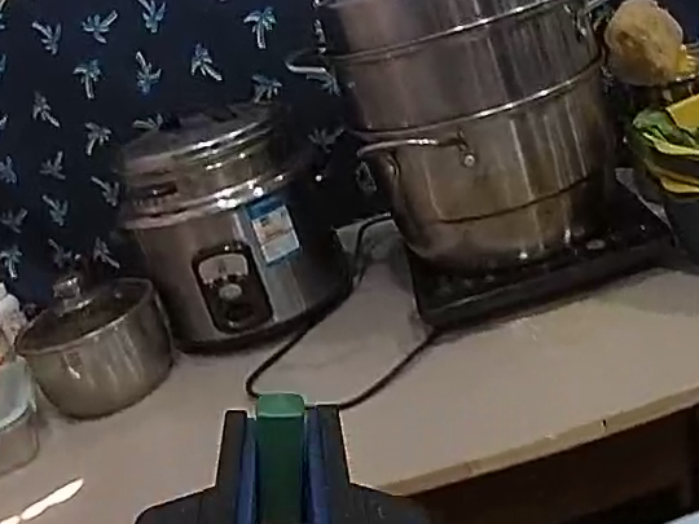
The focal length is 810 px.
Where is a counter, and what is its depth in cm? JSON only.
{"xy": [539, 374], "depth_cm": 70.0}
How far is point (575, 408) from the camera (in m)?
0.634
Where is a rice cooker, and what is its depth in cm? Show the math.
Location: (231, 234)
Edges: (145, 259), (309, 198)
Size in the image = √((309 − 145)² + (259 − 198)²) = 175 px
True size ≈ 20.9 cm
Distance = focal length × true size / size in the image = 810 × 20.9 / 175 = 96.7 cm
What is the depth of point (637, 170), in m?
0.859
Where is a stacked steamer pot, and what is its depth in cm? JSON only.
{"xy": [467, 115], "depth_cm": 75.3}
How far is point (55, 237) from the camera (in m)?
1.293
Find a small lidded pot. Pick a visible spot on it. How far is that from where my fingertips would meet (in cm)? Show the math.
Where the fingertips would meet: at (290, 461), depth ≈ 12.9 cm
Small lidded pot: at (99, 344), depth ≈ 91.0 cm
Ahead = object depth − fingertip depth = 91.0 − 12.9 = 78.1 cm
Right of the fingertips ≈ -21.5 cm
Down from the fingertips ≈ 8.5 cm
Total distance = √(ahead² + right² + down²) = √(78.1² + (-21.5)² + 8.5²) = 81.5 cm
